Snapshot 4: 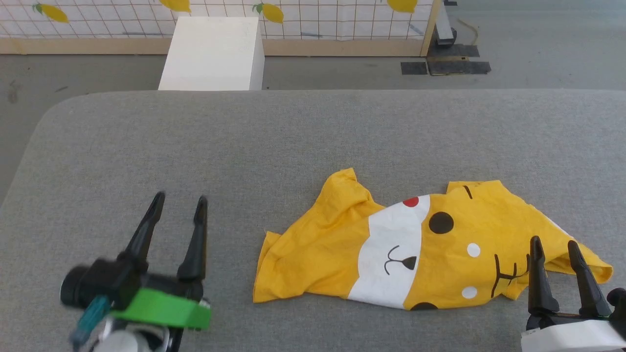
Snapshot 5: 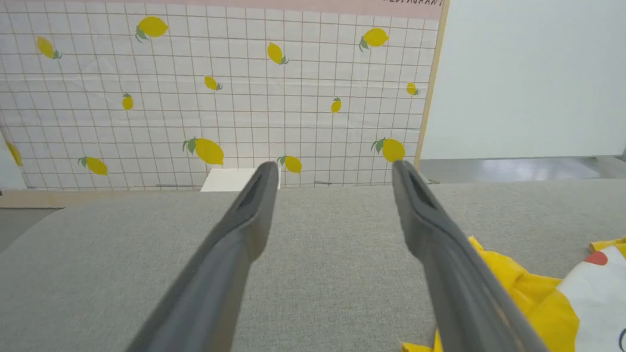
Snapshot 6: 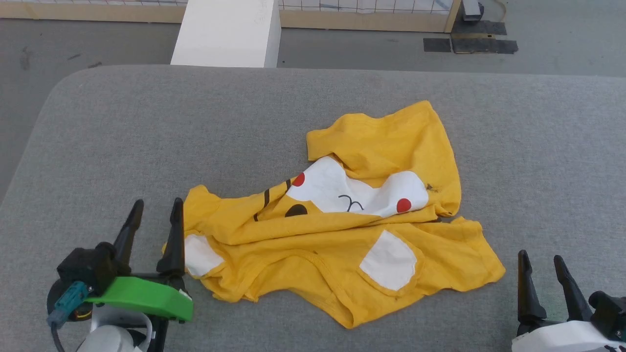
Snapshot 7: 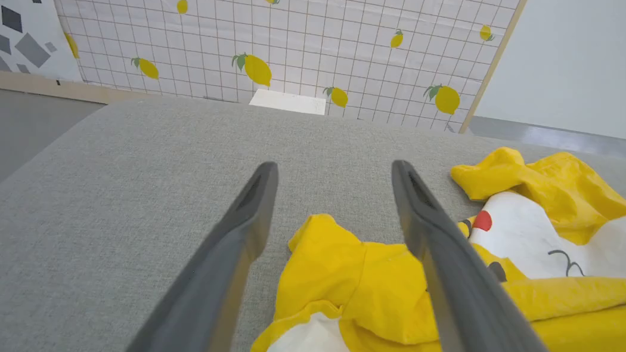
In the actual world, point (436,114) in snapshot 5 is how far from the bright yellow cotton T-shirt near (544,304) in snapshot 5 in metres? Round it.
0.97m
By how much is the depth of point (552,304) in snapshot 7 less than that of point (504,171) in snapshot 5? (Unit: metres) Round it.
1.06m
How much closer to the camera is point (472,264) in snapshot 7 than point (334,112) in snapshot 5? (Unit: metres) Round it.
0.80m
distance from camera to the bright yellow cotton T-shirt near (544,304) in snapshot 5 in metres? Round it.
0.24m
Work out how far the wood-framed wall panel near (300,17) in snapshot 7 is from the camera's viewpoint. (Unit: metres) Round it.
0.75m
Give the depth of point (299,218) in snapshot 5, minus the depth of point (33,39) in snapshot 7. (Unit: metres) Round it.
-0.47m
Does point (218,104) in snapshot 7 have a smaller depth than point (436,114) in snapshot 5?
yes
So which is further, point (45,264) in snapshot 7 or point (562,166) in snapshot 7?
point (562,166) in snapshot 7
